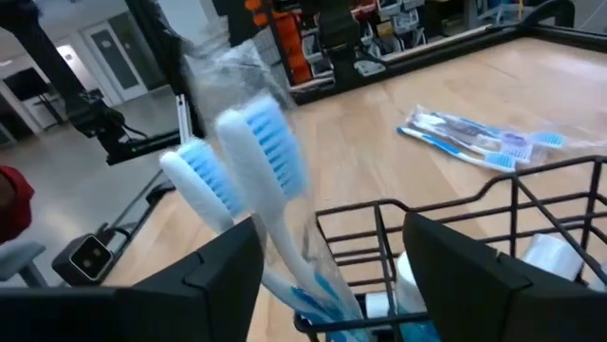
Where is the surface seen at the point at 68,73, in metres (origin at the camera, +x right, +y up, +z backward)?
(-0.518, 0.216, -0.662)

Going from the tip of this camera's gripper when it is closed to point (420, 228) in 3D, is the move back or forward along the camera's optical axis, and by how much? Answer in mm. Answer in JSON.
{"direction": "back", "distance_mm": 17}

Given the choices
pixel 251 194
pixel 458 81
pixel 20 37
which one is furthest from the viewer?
pixel 20 37

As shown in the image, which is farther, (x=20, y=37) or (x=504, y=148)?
(x=20, y=37)

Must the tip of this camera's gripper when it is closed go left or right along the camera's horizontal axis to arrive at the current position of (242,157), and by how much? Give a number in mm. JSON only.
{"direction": "left", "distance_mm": 28}

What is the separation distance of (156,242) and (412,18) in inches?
87.03

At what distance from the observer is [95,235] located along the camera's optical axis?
388 millimetres

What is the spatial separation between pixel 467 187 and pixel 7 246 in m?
0.926

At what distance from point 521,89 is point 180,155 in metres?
0.503

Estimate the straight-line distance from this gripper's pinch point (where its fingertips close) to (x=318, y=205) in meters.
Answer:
0.251

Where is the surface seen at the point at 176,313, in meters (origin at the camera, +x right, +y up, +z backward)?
(-0.020, -0.022, -0.047)

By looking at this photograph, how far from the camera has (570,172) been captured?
0.276 metres

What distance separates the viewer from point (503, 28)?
2.093 ft

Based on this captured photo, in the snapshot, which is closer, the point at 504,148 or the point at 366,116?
the point at 504,148

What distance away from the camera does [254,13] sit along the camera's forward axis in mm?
2620

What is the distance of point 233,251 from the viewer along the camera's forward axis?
0.074 m

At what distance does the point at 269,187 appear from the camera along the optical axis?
9.1 cm

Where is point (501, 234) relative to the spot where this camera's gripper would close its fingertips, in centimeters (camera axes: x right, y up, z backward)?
(14.9, -3.2, -13.7)

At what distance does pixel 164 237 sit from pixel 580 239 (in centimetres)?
43.3

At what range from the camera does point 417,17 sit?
205.8cm

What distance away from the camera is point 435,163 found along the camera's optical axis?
0.353m

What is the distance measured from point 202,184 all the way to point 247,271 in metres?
0.029

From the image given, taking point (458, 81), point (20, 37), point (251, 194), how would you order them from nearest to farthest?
point (251, 194) < point (458, 81) < point (20, 37)

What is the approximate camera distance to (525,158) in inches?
11.75

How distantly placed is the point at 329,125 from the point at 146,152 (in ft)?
1.639

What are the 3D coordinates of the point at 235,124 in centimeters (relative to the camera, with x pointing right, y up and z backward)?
(-1.8, 1.3, -8.2)

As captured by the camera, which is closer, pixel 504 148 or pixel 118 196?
pixel 504 148
